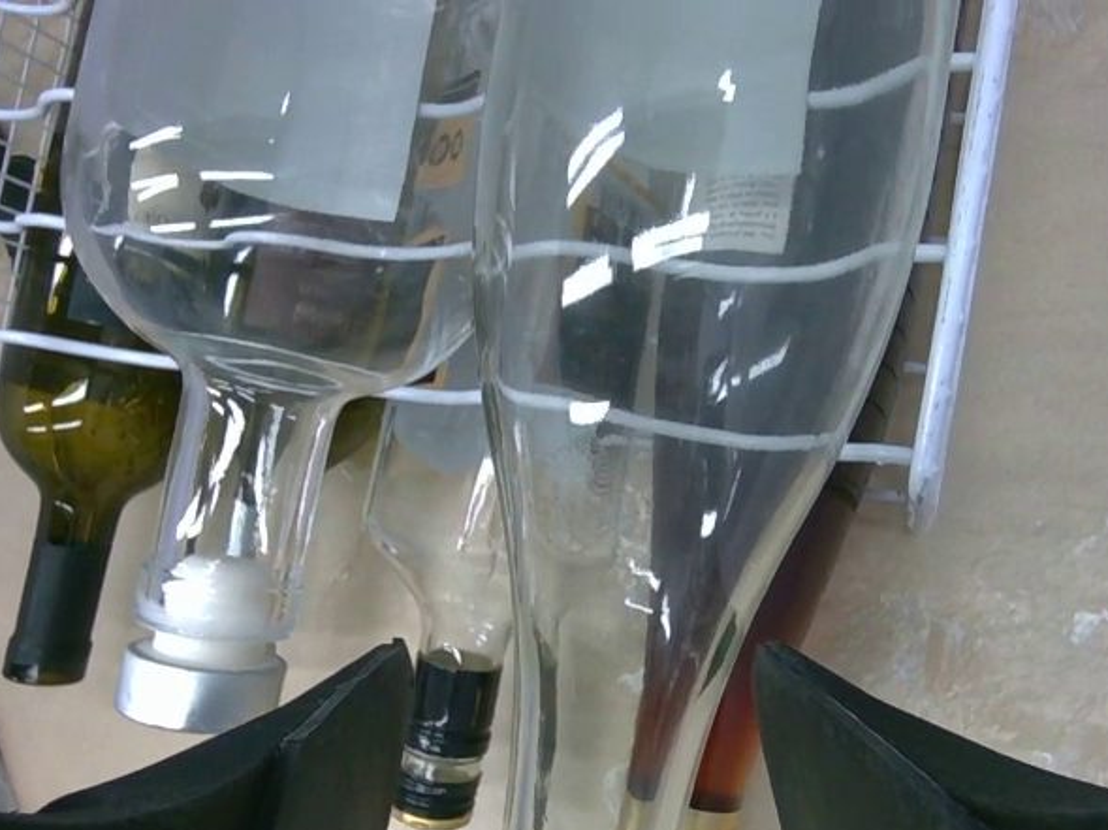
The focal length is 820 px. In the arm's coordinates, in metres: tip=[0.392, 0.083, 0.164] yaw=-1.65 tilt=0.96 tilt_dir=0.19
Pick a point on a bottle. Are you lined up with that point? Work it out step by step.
Bottle: at (787, 606)
Going straight down, the gripper lands at: (583, 662)
Error right in the picture ~ 0.024 m
Error up in the picture ~ 0.010 m
Picture right, in the arm's axes = (cos(yaw), sin(yaw)) = (cos(-1.65), sin(-1.65)) = (-0.079, -0.997)
Picture up, in the arm's axes = (-sin(yaw), cos(yaw)) = (0.997, -0.079)
Move = error right * picture right + error up * picture up = 0.024 * (-0.079, -0.997) + 0.010 * (0.997, -0.079) = (0.008, -0.025) m
Goal = tip + move = (0.392, 0.083) + (0.008, -0.025) = (0.400, 0.058) m
Distance to move = sqrt(0.008**2 + (-0.025)**2) = 0.026 m
Lined up (within 0.02 m)? 0.026 >= 0.02, so no
